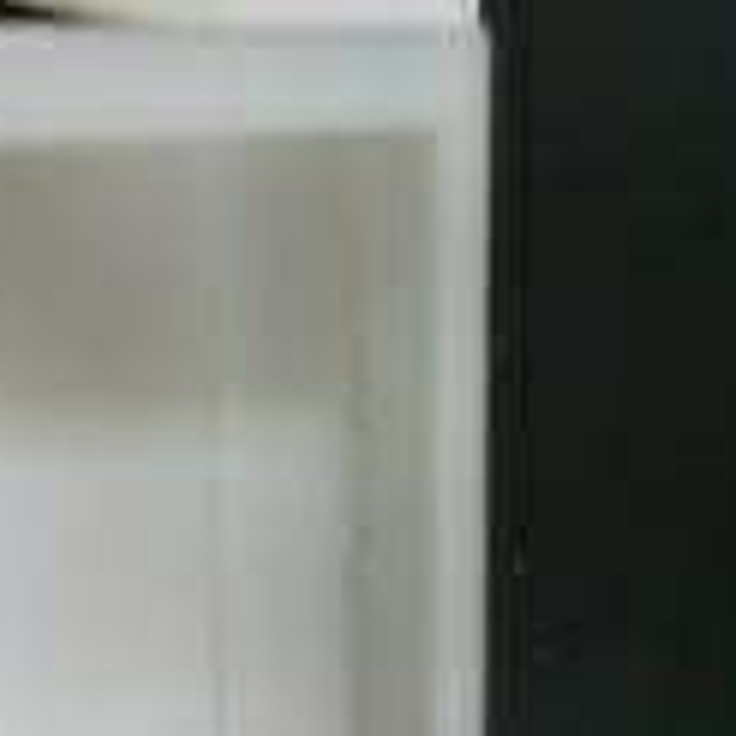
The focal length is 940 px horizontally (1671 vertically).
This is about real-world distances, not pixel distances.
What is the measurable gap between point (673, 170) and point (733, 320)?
2.7 cm

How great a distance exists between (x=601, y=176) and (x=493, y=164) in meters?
0.027

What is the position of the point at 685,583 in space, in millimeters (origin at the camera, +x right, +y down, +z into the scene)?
(77, 30, 233)

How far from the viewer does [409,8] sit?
16.7 cm

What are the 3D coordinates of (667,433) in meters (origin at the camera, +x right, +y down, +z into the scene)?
(0.071, 0.009, 0.227)

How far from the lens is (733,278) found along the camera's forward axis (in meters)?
0.230

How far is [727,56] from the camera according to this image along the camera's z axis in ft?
0.736

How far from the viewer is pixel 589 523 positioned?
0.222 metres

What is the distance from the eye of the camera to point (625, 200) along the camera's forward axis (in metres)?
0.218

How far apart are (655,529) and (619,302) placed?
0.109 feet

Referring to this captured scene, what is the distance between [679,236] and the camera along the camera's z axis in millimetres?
224

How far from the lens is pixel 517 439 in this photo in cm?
21.4

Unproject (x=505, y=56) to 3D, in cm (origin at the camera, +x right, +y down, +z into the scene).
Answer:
(3.0, -3.8, 20.5)

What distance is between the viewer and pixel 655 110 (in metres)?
0.219

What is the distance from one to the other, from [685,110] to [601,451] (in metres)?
0.049

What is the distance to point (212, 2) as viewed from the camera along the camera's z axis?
0.506ft

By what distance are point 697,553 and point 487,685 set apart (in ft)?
0.190
